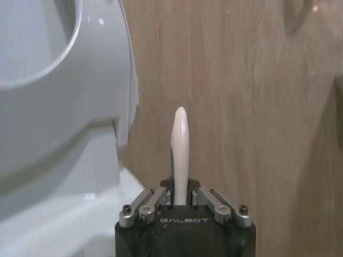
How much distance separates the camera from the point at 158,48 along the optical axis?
1.882 feet

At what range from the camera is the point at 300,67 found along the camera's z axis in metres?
0.40

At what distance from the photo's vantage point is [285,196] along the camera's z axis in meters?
0.44

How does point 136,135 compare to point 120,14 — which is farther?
point 136,135

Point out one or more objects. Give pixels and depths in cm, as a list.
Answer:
- toilet brush (180, 144): 19.5 cm

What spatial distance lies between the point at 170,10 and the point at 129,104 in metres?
0.33

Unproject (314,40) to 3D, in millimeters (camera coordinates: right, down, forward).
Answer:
(316, -153, 382)

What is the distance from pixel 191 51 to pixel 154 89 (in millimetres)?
157

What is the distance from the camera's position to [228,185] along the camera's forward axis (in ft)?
1.65

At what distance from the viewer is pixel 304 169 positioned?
41.2 cm

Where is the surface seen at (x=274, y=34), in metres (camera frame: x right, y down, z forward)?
(0.248, -0.177, 0.416)

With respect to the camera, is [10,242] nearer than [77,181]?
Yes

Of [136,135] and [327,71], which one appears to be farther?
[136,135]

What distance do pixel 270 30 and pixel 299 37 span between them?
0.06 meters

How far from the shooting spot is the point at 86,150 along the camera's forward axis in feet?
0.88

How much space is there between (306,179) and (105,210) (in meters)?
0.45

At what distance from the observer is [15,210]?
201 millimetres

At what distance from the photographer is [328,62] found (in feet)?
1.23
